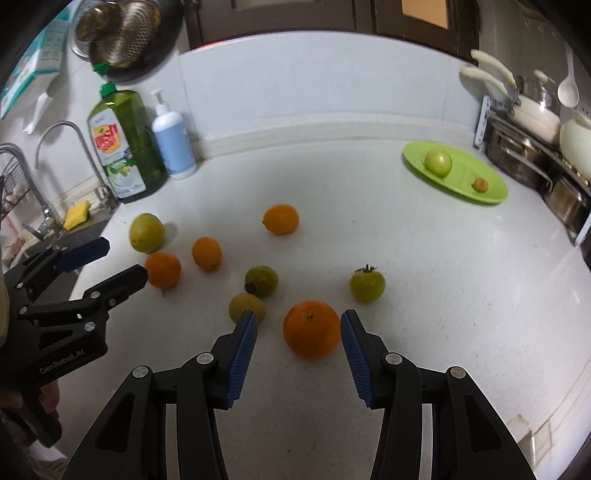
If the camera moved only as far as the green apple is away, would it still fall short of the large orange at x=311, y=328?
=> No
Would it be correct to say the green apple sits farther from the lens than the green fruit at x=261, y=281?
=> Yes
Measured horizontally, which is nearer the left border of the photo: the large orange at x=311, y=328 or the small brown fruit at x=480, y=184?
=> The large orange
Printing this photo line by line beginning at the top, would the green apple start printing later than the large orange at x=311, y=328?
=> No
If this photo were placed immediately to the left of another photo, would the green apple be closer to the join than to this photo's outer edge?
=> Yes
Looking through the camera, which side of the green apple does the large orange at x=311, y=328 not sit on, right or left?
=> Right
